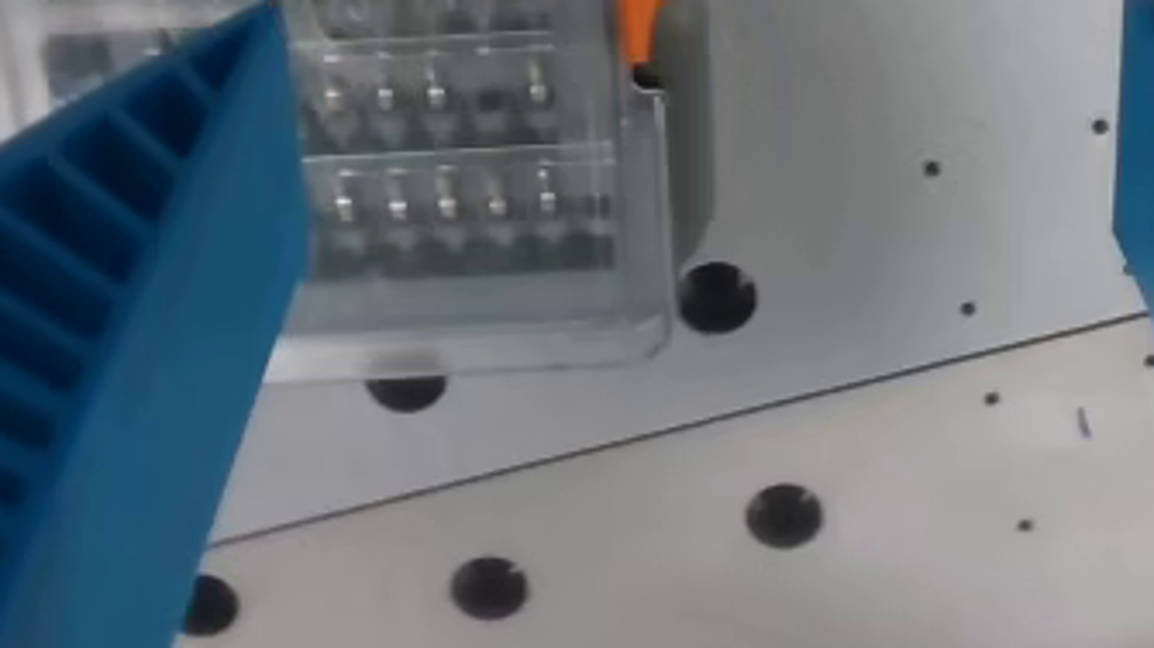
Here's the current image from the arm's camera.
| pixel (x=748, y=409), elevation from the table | 0 millimetres |
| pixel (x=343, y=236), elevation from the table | 19 millimetres |
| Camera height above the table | 384 millimetres |
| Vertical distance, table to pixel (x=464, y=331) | 19 millimetres |
